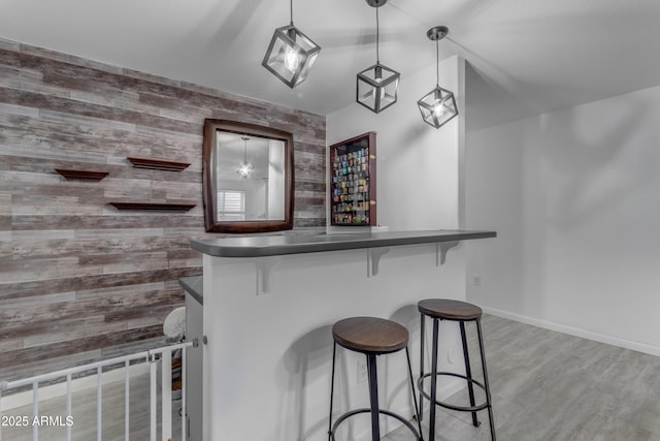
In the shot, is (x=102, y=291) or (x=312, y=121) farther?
(x=312, y=121)

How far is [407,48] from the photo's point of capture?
2252 millimetres

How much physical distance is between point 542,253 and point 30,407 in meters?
4.85

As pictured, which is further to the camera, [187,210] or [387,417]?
[187,210]

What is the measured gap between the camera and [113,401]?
7.22ft

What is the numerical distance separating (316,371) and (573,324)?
321cm

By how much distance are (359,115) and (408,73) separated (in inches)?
29.2

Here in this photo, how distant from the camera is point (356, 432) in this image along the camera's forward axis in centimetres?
172

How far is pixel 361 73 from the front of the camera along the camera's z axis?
70.6 inches

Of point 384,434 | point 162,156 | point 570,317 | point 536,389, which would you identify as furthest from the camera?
point 570,317

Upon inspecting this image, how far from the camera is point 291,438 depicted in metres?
1.51

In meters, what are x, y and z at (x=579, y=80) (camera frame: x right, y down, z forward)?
(2.16, -1.22, 2.65)

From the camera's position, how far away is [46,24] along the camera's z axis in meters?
2.01

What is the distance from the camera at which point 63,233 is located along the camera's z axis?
7.61 feet

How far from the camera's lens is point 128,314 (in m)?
2.54

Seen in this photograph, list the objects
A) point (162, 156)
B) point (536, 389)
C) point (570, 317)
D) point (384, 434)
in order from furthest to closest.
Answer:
point (570, 317), point (162, 156), point (536, 389), point (384, 434)

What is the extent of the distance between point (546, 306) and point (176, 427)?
379 centimetres

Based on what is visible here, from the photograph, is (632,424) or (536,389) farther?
(536,389)

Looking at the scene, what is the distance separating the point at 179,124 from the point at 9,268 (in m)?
1.63

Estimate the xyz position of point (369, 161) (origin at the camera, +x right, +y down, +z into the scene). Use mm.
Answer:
(404, -599, 3119)

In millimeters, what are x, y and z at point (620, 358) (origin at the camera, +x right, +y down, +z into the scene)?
(2612, 1243, 2756)

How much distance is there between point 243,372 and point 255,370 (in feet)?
0.17

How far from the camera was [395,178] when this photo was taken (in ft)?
9.50
